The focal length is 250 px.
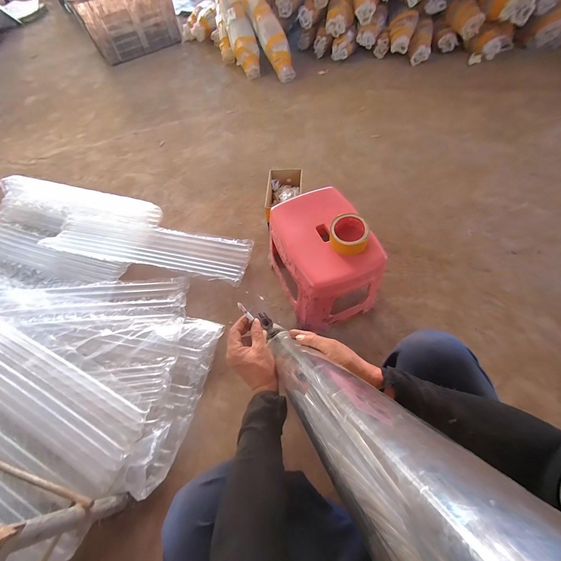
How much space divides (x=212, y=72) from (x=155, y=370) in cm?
211.1

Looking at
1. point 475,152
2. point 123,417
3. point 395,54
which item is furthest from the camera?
point 395,54

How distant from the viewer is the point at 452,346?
391 mm

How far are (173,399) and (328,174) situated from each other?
3.605 ft

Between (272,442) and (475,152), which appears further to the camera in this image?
(475,152)

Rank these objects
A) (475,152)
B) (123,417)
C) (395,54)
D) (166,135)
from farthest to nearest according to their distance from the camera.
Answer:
(395,54) → (166,135) → (475,152) → (123,417)

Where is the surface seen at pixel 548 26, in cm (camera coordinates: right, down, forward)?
(164.1, -155.4, 155.5)

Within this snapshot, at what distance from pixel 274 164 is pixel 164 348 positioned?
0.96m

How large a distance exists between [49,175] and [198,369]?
1391 mm

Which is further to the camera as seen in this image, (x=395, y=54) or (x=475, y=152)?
(x=395, y=54)

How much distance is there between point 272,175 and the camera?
3.474 feet

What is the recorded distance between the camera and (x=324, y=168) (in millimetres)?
1201

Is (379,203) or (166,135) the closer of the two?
(379,203)

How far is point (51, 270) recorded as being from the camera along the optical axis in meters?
0.96

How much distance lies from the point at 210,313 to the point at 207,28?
2.49m

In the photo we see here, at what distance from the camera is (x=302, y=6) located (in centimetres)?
175.4

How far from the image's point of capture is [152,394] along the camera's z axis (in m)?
0.70

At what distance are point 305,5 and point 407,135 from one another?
133.9 cm

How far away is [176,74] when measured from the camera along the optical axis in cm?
188.6

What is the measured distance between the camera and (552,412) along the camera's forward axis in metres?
0.67

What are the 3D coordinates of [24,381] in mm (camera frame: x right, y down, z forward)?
(-710, 281, 705)

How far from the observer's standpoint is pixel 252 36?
5.901 ft

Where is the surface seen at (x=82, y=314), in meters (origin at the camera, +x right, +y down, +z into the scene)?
(-0.652, 0.112, 0.835)
